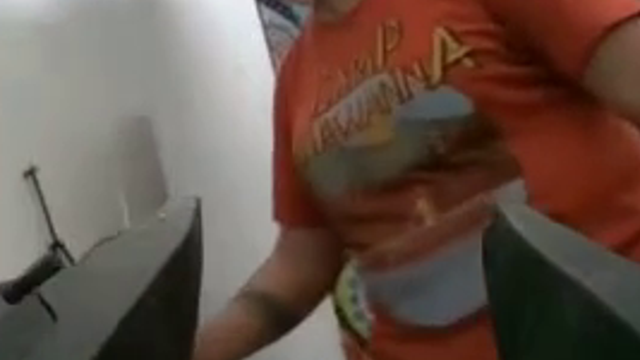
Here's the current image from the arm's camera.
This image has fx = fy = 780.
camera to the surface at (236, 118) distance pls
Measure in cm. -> 316.8
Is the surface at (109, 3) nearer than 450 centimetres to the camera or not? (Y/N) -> Y
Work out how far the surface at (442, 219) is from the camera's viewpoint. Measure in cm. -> 77.9
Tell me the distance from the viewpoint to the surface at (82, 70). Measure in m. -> 3.206
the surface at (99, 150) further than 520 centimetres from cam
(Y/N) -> N
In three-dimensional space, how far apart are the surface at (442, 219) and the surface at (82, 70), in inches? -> 107.2
